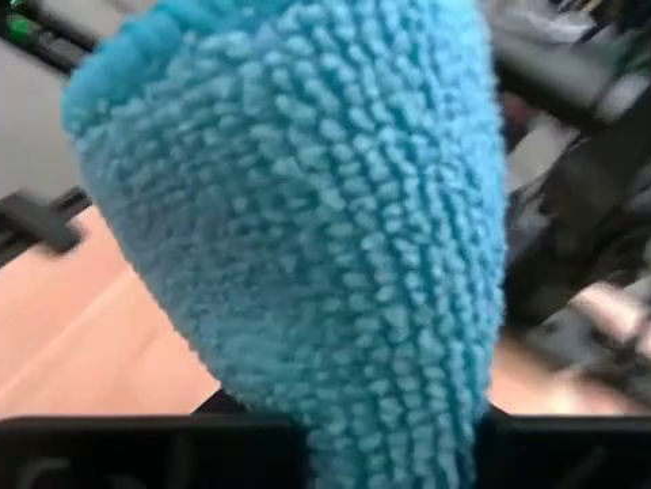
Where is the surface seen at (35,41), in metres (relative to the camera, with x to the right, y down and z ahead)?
(-0.294, -0.207, 0.420)

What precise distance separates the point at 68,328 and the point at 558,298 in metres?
0.385

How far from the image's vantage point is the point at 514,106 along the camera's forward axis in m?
0.685

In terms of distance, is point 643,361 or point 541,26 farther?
point 541,26

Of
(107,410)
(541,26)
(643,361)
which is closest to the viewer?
(107,410)

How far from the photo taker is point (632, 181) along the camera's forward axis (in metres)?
0.324

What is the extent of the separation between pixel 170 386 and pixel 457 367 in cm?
22.6

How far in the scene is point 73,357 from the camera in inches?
9.25

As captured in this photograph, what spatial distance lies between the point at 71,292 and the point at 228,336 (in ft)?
0.799

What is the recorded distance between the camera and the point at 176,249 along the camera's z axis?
63mm

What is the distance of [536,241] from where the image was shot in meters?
0.402

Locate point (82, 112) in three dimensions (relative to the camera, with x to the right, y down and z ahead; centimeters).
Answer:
(-3.4, -1.8, 5.8)

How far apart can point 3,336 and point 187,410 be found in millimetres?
110

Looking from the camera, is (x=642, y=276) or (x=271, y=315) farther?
(x=642, y=276)

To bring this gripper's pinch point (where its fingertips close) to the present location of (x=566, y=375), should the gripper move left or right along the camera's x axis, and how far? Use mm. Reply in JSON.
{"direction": "right", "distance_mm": 214}

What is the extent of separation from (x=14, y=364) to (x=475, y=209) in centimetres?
25.1

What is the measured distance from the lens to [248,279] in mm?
62

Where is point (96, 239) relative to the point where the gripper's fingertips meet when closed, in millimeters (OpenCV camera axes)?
(-162, -23, 189)

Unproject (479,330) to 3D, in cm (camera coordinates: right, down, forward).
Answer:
(2.2, 1.2, 6.5)

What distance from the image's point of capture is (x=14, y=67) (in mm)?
1629

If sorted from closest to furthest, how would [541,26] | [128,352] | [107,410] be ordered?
[107,410] < [128,352] < [541,26]

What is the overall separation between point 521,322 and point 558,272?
0.200 feet

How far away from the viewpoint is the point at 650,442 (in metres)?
0.038

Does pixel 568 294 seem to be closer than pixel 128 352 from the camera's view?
No

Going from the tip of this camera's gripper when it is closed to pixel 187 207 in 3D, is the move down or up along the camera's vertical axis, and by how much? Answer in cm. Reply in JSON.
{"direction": "up", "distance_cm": 2.5}

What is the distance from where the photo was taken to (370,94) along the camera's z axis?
0.185 ft

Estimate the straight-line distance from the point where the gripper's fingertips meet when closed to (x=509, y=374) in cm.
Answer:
33.4
